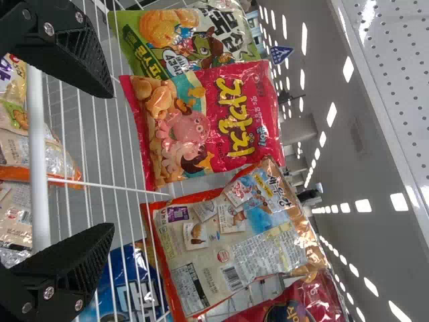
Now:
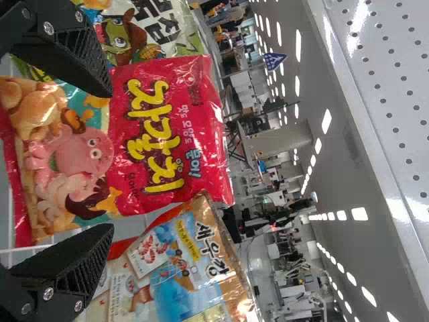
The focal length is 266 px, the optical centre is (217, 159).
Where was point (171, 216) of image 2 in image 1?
[249, 171]
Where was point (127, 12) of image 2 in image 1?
[209, 29]
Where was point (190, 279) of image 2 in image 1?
[268, 207]
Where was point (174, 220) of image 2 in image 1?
[251, 173]
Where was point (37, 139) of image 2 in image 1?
[161, 118]
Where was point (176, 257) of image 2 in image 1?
[257, 194]
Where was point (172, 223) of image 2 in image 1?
[250, 175]
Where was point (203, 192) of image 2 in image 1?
[268, 156]
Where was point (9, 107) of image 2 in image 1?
[145, 97]
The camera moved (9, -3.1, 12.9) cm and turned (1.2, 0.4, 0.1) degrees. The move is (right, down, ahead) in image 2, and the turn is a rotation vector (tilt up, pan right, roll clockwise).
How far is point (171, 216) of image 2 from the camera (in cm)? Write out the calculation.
Match in image 1: (249, 171)
Lens distortion: small
With the camera's turn undone = (249, 171) rotated by (-1.2, -0.4, -0.1) degrees = (247, 177)
Parallax in x = 247 − 171 = 76 px
Pixels from centre = 247 − 217 = 30 px
Depth = (focal length × move right − pixels from centre × move ahead) ÷ parallax = (266 × 9 − 30 × 12.9) ÷ 76 = (2394 − 387) ÷ 76 = 2007 ÷ 76 = 26.4 cm
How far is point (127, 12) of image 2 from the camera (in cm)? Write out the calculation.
Match in image 1: (209, 29)
Lens distortion: small
With the camera's turn undone = (209, 29) rotated by (-1.2, -0.4, -0.1) degrees = (207, 36)
Parallax in x = 207 − 127 = 80 px
Pixels from centre = 207 − 217 = -10 px
Depth = (focal length × move right − pixels from centre × move ahead) ÷ parallax = (266 × 9 − (-10) × 12.9) ÷ 80 = (2394 − (-129)) ÷ 80 = 2523 ÷ 80 = 31.5 cm
